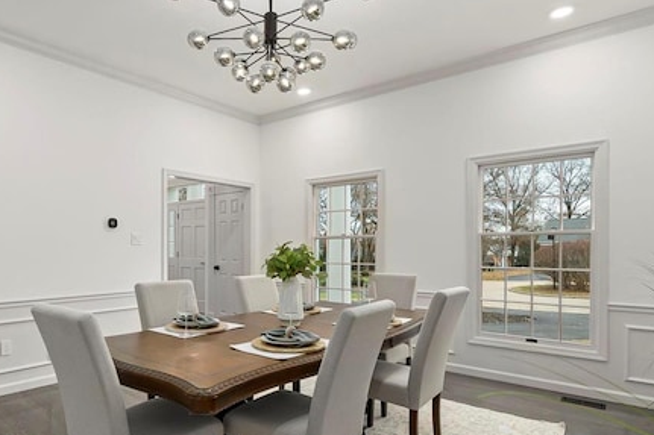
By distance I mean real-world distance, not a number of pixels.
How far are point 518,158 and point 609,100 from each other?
747 mm

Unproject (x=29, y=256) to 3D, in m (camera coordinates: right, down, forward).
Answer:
(-2.55, 0.34, 3.49)

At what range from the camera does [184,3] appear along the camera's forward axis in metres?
3.25

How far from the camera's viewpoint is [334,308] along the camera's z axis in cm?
347

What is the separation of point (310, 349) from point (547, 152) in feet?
10.1

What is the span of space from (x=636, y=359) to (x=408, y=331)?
2.18m

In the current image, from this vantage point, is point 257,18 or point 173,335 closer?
point 173,335

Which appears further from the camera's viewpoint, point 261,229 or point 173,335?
point 261,229

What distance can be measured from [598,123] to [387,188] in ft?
6.09

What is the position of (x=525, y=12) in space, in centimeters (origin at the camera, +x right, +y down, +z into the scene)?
(147, -153, 369)

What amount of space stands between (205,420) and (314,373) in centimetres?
52

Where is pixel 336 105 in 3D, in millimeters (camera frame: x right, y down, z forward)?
(71, -1296, 5350)

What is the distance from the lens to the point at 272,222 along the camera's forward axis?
19.0 ft

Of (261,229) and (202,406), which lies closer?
(202,406)

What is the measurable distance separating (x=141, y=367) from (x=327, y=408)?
0.76 meters

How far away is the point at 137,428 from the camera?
1.72 m

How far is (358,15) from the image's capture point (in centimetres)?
357

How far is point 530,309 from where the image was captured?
13.8ft

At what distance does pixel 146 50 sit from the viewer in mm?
3933

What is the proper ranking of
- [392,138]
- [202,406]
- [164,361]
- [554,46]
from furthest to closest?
[392,138] > [554,46] > [164,361] > [202,406]

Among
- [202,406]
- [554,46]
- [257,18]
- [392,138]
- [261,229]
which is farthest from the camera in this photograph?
[261,229]

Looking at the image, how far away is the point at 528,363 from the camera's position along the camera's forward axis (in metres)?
4.08

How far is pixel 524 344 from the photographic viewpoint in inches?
162
